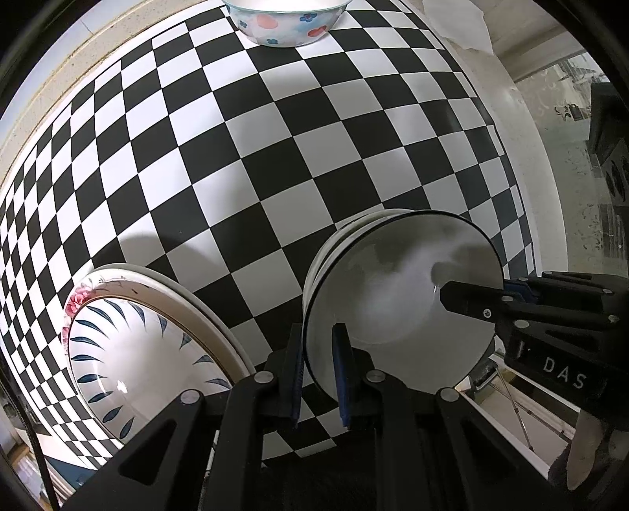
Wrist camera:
The checkered table @ x=274, y=149 has a depth from the camera of 6.5 in.
The z-distance from the camera to pixel x=343, y=331 is 4.1 in.
When pixel x=166, y=256 and pixel x=312, y=442 are compared by camera distance, the farther is pixel x=312, y=442.
The photo places pixel x=403, y=354 at a depth of 5.9 in.
